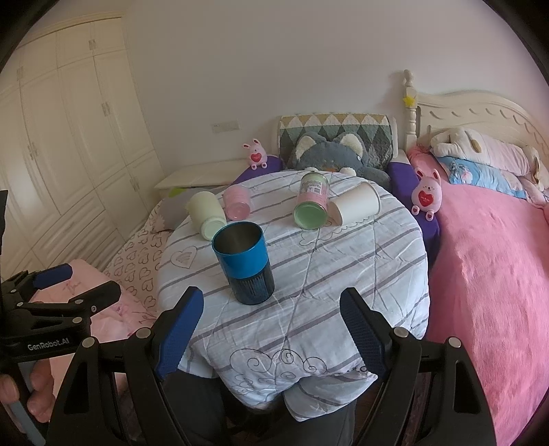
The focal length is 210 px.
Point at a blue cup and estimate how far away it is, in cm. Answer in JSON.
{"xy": [244, 262], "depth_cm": 24.9}
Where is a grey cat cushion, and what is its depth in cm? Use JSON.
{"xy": [329, 151], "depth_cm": 98.4}
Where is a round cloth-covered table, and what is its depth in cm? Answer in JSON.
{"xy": [360, 274], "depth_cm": 30.4}
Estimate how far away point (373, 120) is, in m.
0.967
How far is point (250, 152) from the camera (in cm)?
108.5
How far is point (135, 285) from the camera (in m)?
0.998
